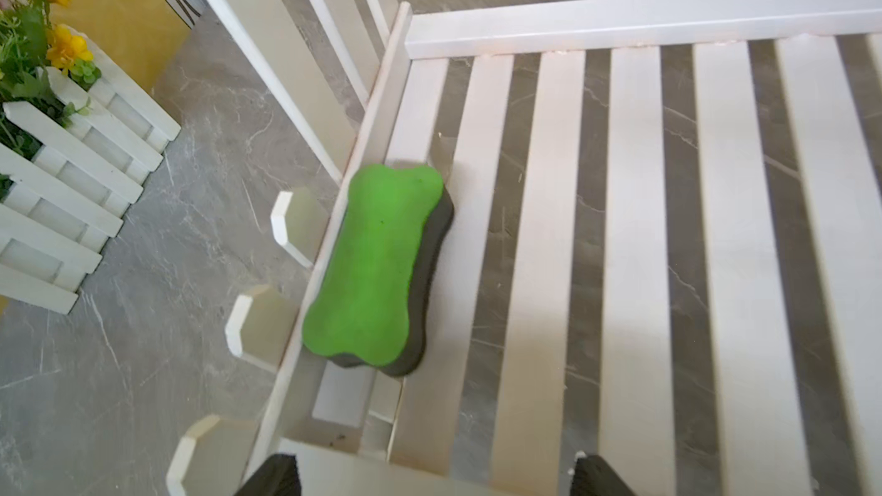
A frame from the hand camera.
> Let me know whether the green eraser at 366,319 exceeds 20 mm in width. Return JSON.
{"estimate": true}
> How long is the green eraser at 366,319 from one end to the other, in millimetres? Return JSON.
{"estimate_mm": 69}
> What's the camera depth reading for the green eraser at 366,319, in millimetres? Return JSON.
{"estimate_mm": 136}
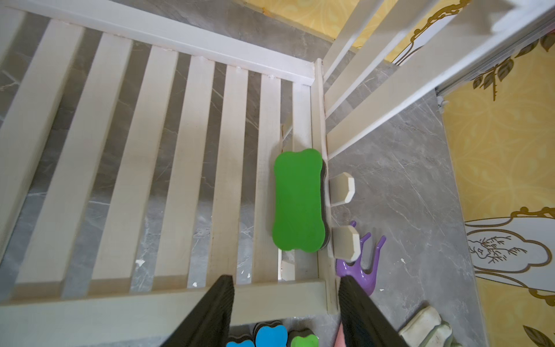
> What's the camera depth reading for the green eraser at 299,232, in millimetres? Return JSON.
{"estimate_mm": 139}
